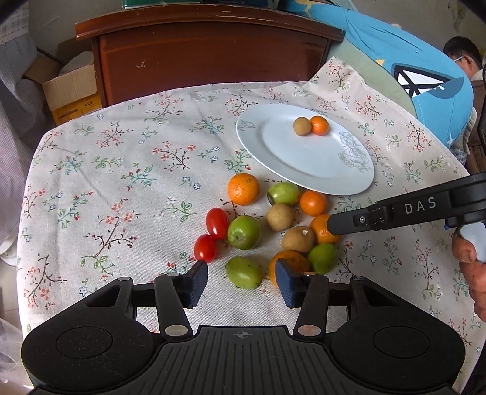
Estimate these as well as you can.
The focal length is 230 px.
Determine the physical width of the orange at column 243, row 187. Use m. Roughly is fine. roughly 0.03m
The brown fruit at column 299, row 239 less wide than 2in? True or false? True
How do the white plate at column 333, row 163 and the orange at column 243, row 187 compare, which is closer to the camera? The orange is nearer the lens.
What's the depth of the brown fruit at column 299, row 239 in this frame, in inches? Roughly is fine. It's roughly 7in from the lens.
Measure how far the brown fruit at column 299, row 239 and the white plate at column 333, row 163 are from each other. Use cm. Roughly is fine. It comes to 15cm.
